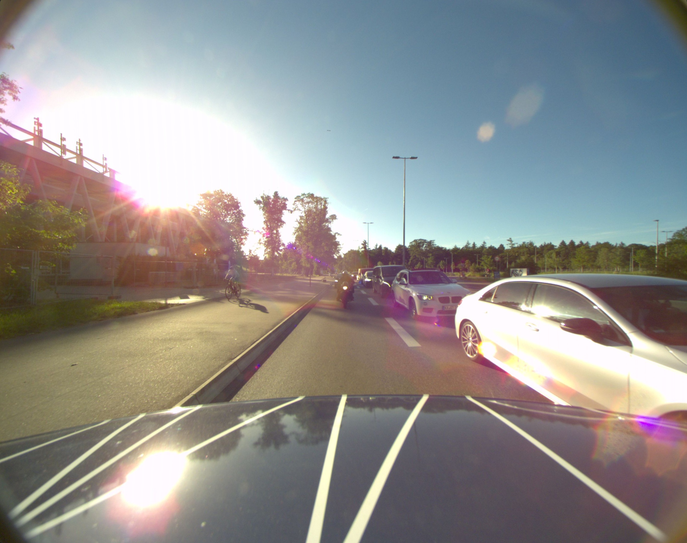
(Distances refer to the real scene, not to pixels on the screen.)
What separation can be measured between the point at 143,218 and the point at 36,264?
81.2 meters

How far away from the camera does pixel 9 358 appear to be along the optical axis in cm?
421

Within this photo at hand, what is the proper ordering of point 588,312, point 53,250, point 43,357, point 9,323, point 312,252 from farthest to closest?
point 312,252 → point 53,250 → point 9,323 → point 43,357 → point 588,312

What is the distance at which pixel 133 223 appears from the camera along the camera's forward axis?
73.8 m

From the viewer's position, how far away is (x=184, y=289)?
60.3 feet

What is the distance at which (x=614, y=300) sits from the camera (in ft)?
7.59

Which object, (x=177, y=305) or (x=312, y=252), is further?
(x=312, y=252)

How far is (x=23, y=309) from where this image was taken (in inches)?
303

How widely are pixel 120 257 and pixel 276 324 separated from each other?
2415 cm

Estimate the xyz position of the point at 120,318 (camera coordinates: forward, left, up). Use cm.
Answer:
(745, 694, -138)

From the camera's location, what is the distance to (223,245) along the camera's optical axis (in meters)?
51.2

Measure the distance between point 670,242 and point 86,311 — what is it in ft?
123

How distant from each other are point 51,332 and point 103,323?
101 cm

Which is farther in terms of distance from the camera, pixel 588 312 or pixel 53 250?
pixel 53 250

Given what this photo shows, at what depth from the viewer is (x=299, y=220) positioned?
7170 centimetres

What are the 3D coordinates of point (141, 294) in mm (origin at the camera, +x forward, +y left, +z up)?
(14659, 12348, -1221)

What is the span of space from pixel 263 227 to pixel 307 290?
37.5m

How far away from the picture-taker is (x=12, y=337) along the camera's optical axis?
520 cm

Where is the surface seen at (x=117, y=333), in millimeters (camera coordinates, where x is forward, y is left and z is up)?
(5911, 5584, -1442)

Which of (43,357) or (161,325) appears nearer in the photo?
(43,357)

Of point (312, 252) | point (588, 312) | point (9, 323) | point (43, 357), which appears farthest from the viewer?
point (312, 252)

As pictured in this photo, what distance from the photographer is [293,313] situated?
8.84 meters

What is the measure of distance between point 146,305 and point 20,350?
5.85 metres
